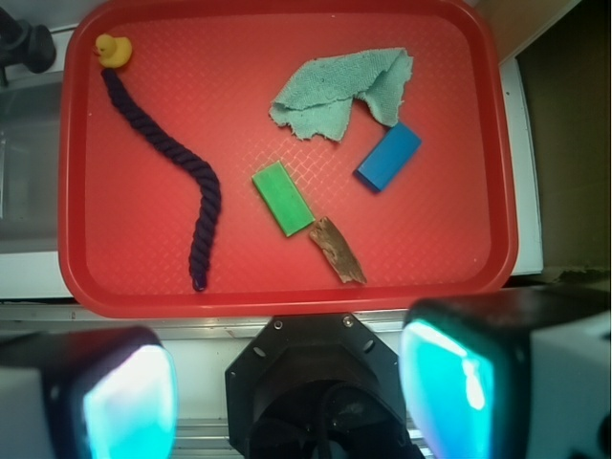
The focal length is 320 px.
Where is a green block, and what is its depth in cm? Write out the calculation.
Pixel: (279, 191)
Endpoints: (264, 168), (301, 228)
Apparent size = sqrt((301 - 264)**2 + (228 - 168)**2) = 70 px
True size ~ 6.4 cm
Depth = focal length * true size / apparent size = 320 * 6.4 / 70 = 29.3 cm
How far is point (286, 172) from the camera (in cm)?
28.8
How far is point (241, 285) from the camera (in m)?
0.289
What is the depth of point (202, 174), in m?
0.289
